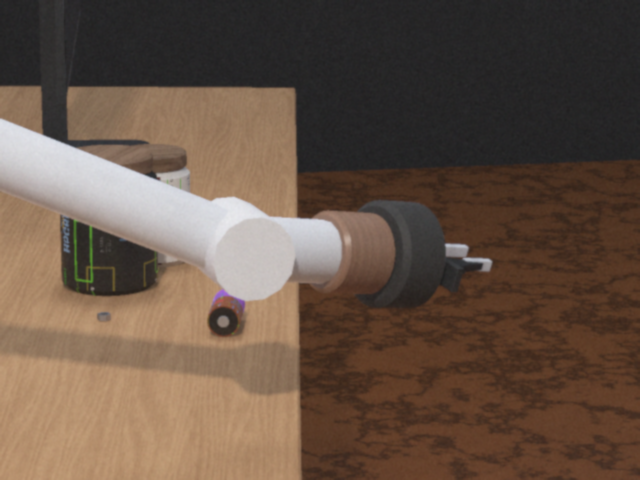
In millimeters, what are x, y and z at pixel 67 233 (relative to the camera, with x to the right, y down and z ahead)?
(-211, -5, 1678)

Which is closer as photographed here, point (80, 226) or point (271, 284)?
point (271, 284)

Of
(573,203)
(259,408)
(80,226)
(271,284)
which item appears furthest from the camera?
(573,203)

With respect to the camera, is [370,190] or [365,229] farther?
[370,190]

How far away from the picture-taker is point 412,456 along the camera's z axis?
3311 millimetres

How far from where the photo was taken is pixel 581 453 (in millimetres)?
3331

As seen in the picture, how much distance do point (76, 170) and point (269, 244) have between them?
134 millimetres

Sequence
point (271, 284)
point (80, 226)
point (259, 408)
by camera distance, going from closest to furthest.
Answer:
1. point (271, 284)
2. point (259, 408)
3. point (80, 226)

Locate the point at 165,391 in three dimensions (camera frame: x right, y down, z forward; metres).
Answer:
(-0.111, 0.109, 1.442)

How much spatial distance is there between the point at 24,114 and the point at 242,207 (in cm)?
117.9

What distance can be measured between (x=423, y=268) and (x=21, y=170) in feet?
0.954

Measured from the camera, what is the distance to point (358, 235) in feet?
4.500

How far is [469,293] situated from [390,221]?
9.474 feet

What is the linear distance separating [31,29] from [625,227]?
1.598 m

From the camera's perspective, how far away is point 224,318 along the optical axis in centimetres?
156.6

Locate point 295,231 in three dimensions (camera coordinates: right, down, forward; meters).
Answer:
(-0.016, -0.006, 1.349)

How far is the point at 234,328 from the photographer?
5.146ft

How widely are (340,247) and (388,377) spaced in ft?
7.745

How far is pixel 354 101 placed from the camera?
212.53 inches

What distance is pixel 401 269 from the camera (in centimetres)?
138.7

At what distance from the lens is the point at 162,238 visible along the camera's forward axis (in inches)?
51.70

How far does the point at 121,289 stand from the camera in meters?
1.676
